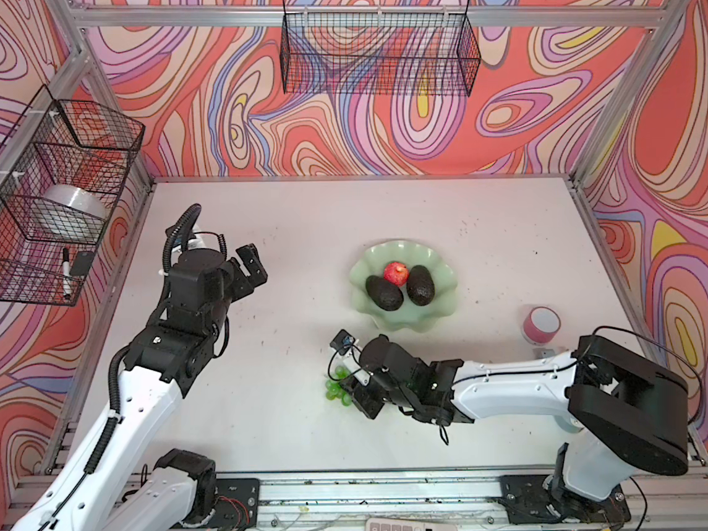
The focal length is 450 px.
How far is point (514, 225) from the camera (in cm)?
114.2
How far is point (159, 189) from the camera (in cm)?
123.3
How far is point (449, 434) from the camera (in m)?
0.831
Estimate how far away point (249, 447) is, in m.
0.805
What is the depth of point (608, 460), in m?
0.540
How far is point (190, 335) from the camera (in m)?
0.552
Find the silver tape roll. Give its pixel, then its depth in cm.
(88, 207), 74.8 cm
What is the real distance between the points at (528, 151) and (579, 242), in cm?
27.9
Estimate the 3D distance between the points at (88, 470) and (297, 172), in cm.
92.0
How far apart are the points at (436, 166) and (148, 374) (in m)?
0.943
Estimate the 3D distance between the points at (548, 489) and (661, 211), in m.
0.612
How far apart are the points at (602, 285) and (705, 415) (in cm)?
30.1
